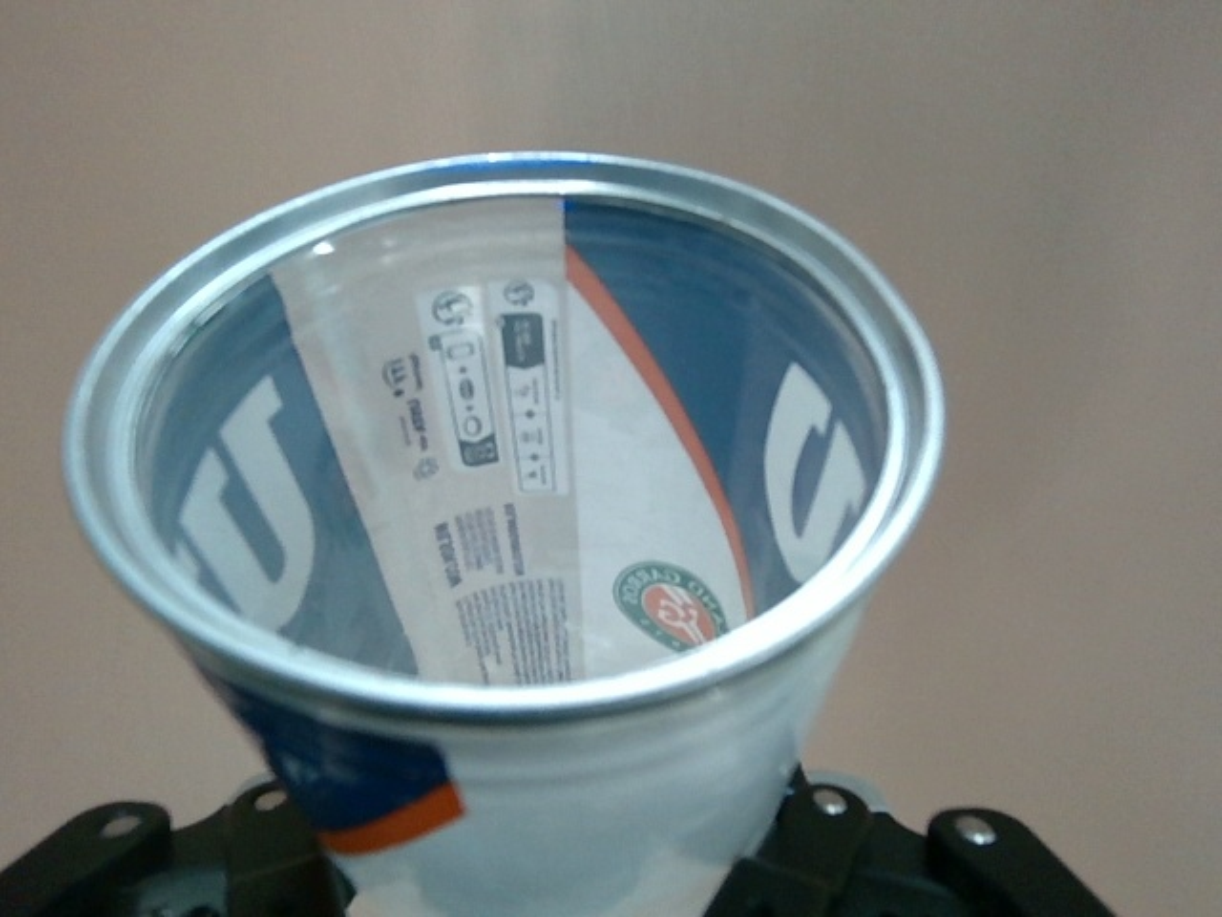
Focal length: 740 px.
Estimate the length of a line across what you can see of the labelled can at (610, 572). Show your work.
Actual size ≈ 12.2 cm
Edges: (319, 191), (780, 795)
Size in pixels = sqrt((780 - 319)^2 + (795 - 191)^2) = 760 px
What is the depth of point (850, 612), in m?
0.082
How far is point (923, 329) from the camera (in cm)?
26.7
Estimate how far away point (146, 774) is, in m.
0.276
